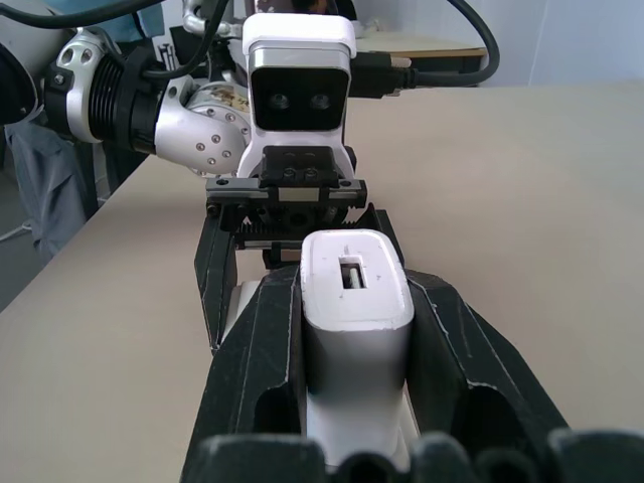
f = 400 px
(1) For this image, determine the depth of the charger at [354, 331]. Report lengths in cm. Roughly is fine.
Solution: About 7 cm.
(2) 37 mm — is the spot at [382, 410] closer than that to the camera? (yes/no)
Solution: No
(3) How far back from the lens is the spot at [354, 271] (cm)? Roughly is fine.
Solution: About 9 cm.
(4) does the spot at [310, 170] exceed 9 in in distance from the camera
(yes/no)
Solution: No
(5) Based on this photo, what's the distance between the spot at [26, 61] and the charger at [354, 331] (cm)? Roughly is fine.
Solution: I'd say 26 cm.
